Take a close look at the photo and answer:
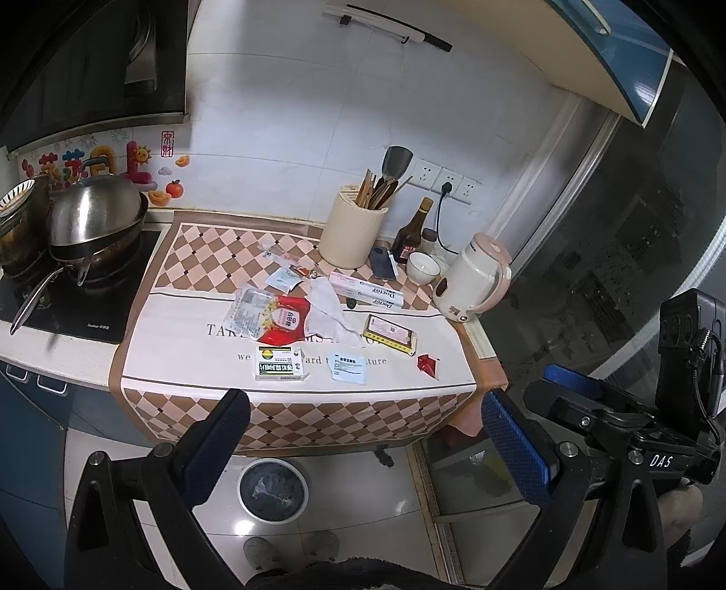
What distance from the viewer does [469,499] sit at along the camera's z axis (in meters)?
0.967

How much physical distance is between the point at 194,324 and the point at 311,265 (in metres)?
0.373

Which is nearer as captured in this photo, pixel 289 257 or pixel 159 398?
pixel 159 398

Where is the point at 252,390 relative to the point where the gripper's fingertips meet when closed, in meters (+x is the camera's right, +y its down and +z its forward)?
(-0.218, 0.123, 0.363)

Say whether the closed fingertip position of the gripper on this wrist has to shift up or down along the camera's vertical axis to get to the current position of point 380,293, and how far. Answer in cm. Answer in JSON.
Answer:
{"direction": "up", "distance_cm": 7.7}

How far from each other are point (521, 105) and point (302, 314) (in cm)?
95.1

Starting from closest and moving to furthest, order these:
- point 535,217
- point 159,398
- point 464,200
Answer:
point 159,398 < point 535,217 < point 464,200

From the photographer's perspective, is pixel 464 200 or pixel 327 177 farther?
pixel 464 200

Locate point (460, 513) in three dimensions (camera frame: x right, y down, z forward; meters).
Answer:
(0.414, 0.897, 0.926)

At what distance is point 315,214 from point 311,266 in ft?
0.647

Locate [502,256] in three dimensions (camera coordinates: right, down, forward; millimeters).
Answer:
(393, -151, 724)

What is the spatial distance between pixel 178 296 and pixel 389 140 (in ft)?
2.320

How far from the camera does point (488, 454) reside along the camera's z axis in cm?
95.2

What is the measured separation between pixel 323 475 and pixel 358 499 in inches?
7.84

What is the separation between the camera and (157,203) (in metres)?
0.639

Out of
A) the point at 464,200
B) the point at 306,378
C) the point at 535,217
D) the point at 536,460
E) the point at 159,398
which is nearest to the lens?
the point at 536,460

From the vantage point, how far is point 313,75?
50.7 centimetres

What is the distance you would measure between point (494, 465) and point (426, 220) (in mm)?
996

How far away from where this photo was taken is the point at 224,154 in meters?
0.610

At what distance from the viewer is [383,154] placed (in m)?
0.740

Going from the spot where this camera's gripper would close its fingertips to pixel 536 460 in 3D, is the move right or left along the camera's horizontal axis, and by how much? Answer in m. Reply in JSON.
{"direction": "right", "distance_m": 0.055}

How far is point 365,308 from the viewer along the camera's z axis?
0.752 m

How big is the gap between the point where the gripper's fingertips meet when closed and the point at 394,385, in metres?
0.518

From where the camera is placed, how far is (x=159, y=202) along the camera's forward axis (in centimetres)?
64.1

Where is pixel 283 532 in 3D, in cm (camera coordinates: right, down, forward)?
(-34.5, 93.6, 85.4)

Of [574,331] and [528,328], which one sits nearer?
[574,331]

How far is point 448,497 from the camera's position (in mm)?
1086
